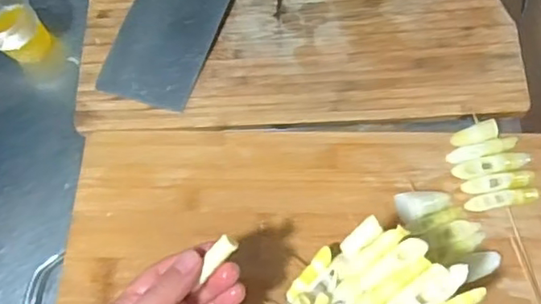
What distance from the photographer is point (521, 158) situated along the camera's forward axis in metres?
0.469

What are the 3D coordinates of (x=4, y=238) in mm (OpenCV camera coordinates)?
(-233, 75, 539)

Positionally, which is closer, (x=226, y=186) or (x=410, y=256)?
(x=410, y=256)

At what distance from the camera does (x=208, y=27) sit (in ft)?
1.795

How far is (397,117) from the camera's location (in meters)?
0.504

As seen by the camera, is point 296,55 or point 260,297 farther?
point 296,55

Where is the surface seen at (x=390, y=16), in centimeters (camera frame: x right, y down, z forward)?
(11.2, -12.7, 54.0)

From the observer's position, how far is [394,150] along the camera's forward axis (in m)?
0.491

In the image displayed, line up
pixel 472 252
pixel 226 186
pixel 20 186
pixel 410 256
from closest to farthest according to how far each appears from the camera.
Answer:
pixel 410 256 → pixel 472 252 → pixel 226 186 → pixel 20 186

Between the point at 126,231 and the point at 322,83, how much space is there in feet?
0.681

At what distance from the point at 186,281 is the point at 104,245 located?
152mm

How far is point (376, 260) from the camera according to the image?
14.88 inches

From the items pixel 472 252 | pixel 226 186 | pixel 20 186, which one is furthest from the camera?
pixel 20 186

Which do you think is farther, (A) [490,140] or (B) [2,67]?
(B) [2,67]

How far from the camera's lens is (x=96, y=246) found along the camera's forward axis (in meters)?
0.495

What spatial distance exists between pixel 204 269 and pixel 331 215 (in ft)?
0.463

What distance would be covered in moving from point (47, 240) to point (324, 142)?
10.10 inches

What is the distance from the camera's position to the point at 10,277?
52.4 centimetres

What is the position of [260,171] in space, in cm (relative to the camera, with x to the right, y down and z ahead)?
(-0.8, 1.6, 50.0)

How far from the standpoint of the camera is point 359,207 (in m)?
0.481

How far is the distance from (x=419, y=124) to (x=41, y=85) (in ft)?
1.212

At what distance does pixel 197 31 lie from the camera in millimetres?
546

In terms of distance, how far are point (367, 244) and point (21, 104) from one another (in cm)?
39.1
